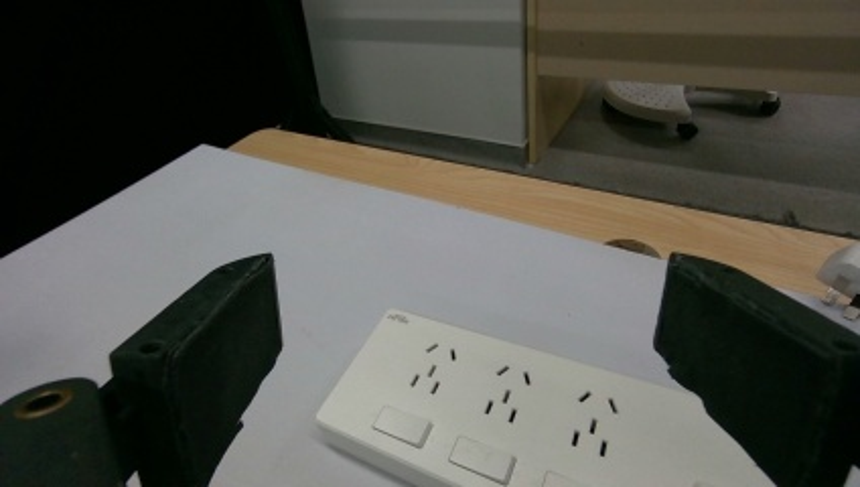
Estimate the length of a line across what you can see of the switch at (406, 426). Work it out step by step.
Physical size ≈ 2.8 cm
Opposite edges: (380, 415), (427, 436)
Size in pixels = √((427 − 380)² + (436 − 415)²) = 51 px
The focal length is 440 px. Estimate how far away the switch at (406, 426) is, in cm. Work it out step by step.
Distance from the camera = focal length × physical size / size in pixels = 440 × 2.8 / 51 = 24.2 cm
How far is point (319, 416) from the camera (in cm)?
23.9
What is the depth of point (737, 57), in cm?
113.7
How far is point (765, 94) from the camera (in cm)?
162.6
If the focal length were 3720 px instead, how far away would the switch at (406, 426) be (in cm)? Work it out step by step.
Distance from the camera = focal length × physical size / size in pixels = 3720 × 2.8 / 51 = 204.2 cm
